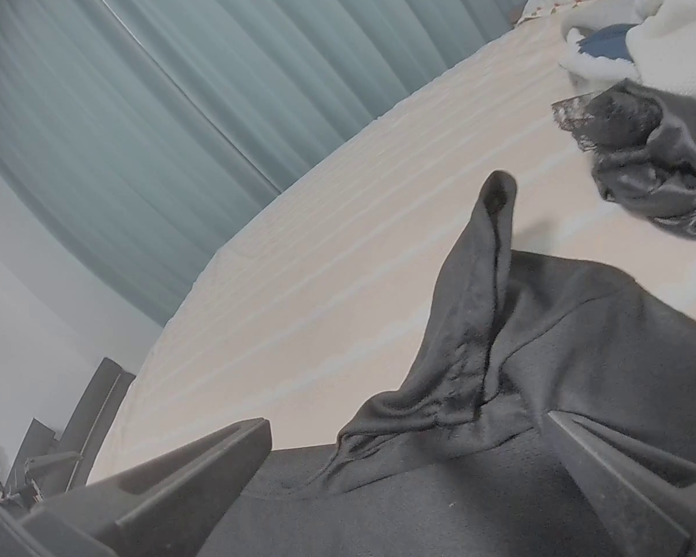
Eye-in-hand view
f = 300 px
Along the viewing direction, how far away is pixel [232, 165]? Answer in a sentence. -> Pixel [232, 165] is at a depth of 144.3 centimetres.
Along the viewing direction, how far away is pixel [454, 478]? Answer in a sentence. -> Pixel [454, 478] is at a depth of 10.5 centimetres.
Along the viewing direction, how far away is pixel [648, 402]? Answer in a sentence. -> Pixel [648, 402] is at a depth of 6.4 centimetres.
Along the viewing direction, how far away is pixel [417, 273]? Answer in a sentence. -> Pixel [417, 273] is at a depth of 22.8 centimetres.
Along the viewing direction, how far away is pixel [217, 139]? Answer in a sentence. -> Pixel [217, 139] is at a depth of 136.1 centimetres.
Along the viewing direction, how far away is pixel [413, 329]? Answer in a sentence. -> Pixel [413, 329] is at a depth of 19.2 centimetres.
